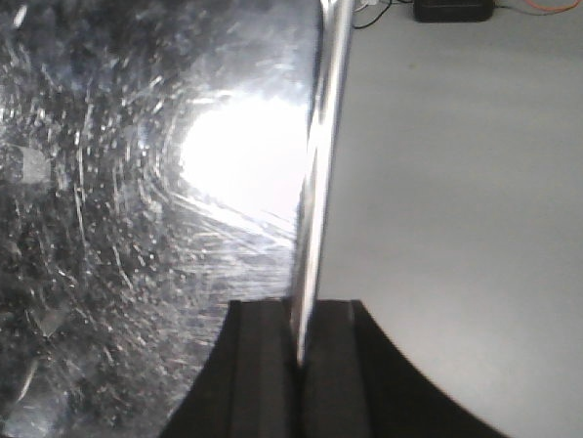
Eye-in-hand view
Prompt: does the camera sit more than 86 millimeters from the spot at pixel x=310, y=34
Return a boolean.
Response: True

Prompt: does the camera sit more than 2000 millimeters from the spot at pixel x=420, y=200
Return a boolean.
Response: False

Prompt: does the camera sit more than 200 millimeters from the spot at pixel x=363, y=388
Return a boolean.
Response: False

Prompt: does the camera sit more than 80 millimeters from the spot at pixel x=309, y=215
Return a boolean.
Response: True

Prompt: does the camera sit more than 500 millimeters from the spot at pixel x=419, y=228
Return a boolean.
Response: True

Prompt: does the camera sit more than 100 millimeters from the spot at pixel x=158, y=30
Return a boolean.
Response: True

